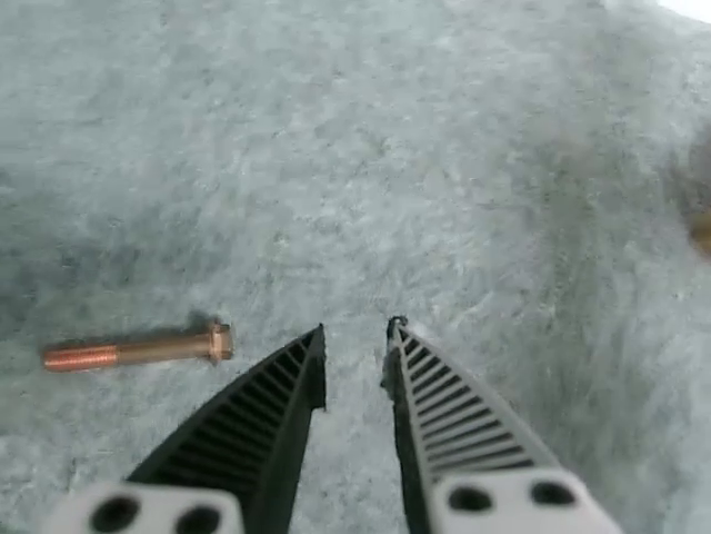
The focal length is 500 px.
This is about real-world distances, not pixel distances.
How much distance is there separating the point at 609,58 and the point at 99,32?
31.9 cm

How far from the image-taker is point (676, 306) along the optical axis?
0.942 ft

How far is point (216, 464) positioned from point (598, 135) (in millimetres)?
315

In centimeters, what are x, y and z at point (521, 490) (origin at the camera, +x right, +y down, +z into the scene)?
(2.5, 3.4, 7.7)

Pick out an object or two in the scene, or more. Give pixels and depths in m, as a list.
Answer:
- copper loose bolt (139, 350): 0.212 m

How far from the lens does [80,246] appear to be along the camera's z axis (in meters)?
0.226

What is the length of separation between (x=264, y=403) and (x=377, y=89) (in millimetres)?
232

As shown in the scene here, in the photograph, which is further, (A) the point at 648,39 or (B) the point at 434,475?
(A) the point at 648,39

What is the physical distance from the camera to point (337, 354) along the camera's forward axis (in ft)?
0.774

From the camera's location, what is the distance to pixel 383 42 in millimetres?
306

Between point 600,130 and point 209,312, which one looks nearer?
point 209,312

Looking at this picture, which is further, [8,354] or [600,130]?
[600,130]

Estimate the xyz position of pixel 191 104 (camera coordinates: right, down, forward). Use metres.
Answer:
(-0.086, -0.085, 0.263)

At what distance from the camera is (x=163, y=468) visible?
8.3 cm

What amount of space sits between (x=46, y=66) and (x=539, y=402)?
299 millimetres

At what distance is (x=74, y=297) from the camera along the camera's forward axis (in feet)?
0.718

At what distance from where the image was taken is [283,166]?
0.862ft

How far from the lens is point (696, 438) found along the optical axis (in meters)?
0.262
